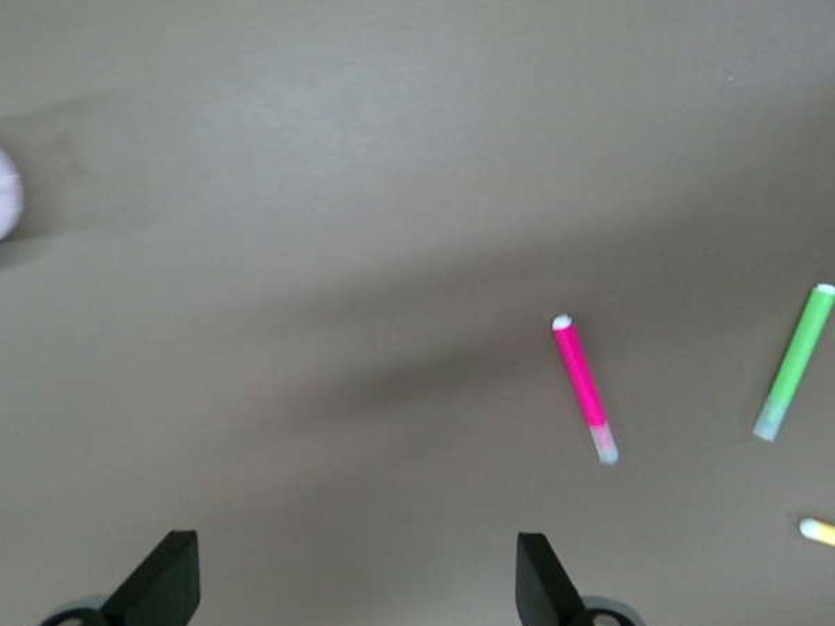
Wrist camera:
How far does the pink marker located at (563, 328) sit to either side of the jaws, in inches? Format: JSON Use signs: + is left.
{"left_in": -5.6}

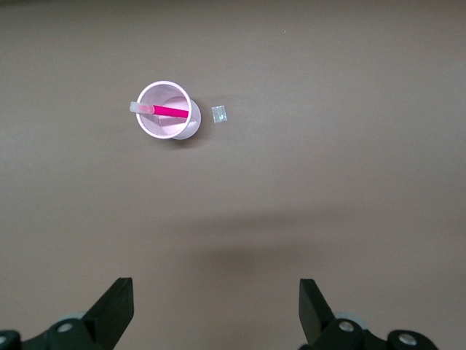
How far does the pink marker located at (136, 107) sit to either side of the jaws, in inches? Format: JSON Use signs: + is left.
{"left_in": 5.6}

